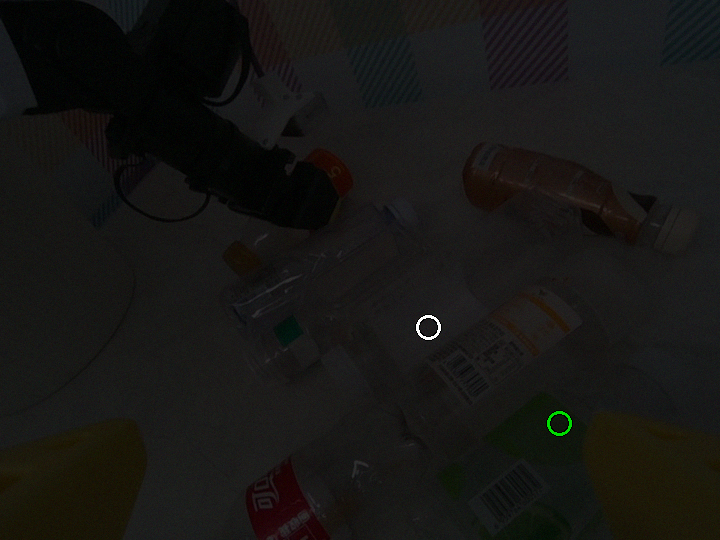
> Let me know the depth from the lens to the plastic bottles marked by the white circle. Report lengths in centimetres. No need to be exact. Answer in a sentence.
The plastic bottles marked by the white circle is at a depth of 32 centimetres.
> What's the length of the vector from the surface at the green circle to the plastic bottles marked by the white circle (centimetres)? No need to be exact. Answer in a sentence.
distance from the surface at the green circle to the plastic bottles marked by the white circle is roughly 12 centimetres
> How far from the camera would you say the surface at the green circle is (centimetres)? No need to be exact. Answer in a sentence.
The surface at the green circle sits 21 centimetres from the camera.
